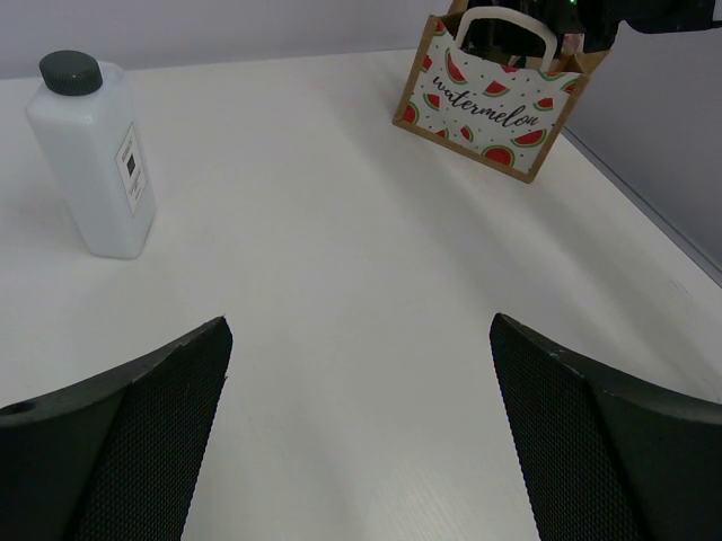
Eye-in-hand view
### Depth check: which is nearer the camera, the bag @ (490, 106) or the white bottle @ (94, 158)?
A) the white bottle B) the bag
A)

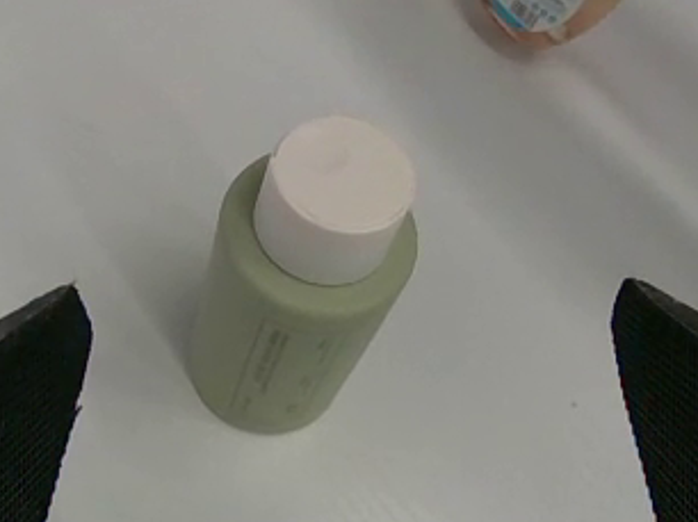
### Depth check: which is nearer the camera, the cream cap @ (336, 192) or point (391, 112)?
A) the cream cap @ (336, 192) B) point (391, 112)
A)

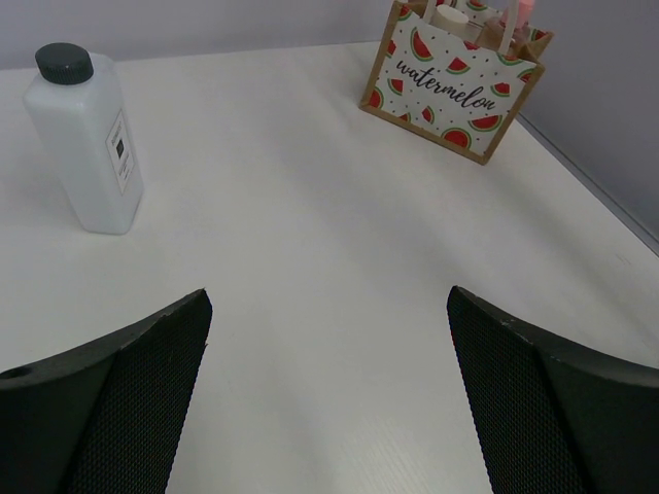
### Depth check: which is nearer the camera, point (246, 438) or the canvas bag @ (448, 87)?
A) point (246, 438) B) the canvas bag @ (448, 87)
A)

